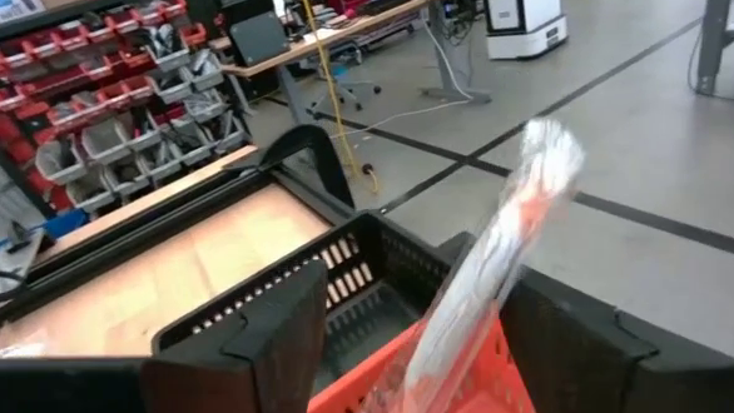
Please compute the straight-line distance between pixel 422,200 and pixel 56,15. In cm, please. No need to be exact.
approx. 170 cm

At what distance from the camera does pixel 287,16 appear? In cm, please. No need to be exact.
approx. 225 cm

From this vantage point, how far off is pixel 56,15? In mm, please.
approx. 1597 mm

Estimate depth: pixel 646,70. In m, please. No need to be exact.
approx. 2.43 m

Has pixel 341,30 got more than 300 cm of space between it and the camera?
no

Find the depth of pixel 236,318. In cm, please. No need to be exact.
approx. 7 cm

